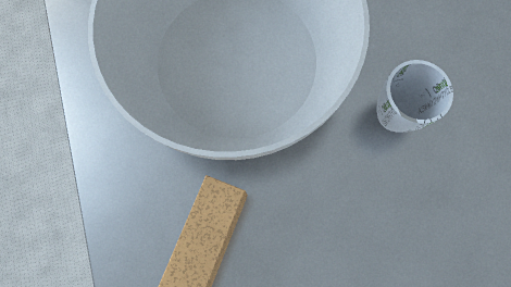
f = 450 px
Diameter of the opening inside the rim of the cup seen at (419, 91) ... 2.0 in
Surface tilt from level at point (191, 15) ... 0 deg
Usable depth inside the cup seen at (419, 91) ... 3.1 in
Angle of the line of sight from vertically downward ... 11 deg
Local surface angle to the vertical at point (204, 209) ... 90 deg
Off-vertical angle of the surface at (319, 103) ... 24 deg
